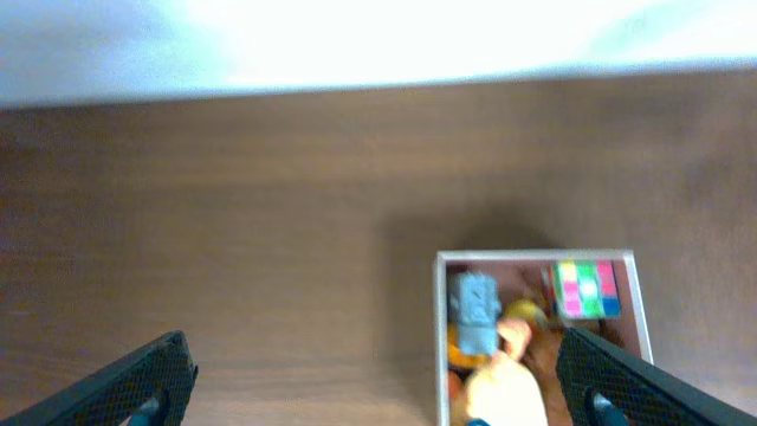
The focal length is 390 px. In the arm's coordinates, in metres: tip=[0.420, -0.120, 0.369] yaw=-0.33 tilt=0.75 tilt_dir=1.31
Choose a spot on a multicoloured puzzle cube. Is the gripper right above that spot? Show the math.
Multicoloured puzzle cube: at (587, 301)
Spot straight below the gripper: (399, 334)
Offset right in the image ≈ 0.199 m
Offset up in the image ≈ 0.034 m
Image right, in the arm's axes = (cos(yaw), sin(yaw)) = (cos(-0.33), sin(-0.33)) = (0.946, -0.324)
Image up, in the arm's axes = (-sin(yaw), cos(yaw)) = (0.324, 0.946)
Move = offset right × image right + offset up × image up = 0.199 × (0.946, -0.324) + 0.034 × (0.324, 0.946) = (0.199, -0.032) m
Target = tip + move = (0.420, -0.120) + (0.199, -0.032) = (0.619, -0.152) m
Length of the move = √(0.199² + (-0.032)²) = 0.202 m
Lined up (within 0.02 m)? 0.202 ≥ 0.02, so no
